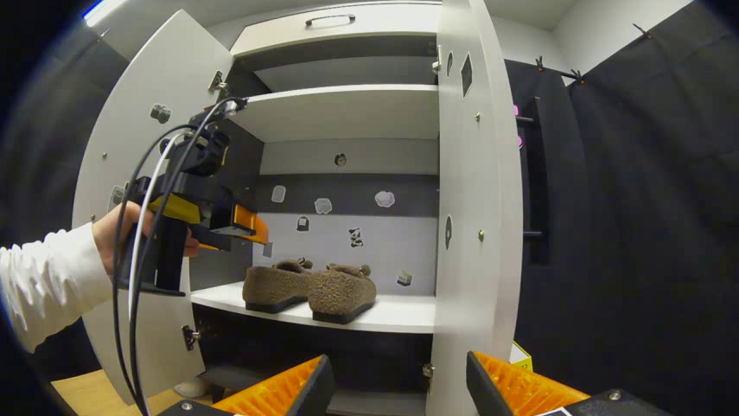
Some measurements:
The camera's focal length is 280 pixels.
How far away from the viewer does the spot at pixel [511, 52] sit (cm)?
142.2
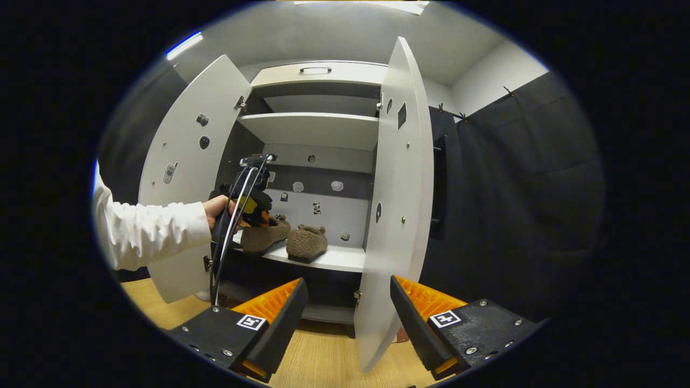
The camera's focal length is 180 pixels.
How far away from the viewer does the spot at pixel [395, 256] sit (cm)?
17.7
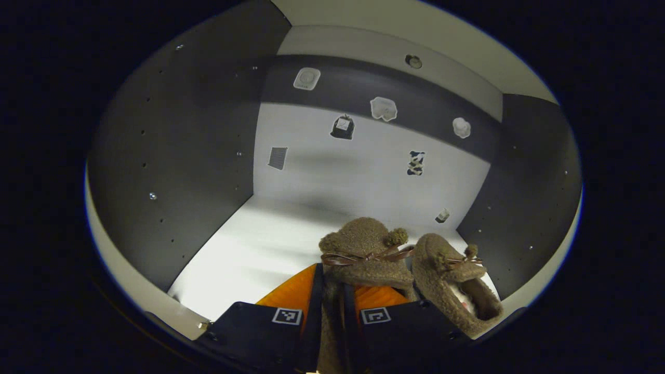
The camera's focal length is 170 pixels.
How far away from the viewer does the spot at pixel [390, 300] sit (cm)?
6.7
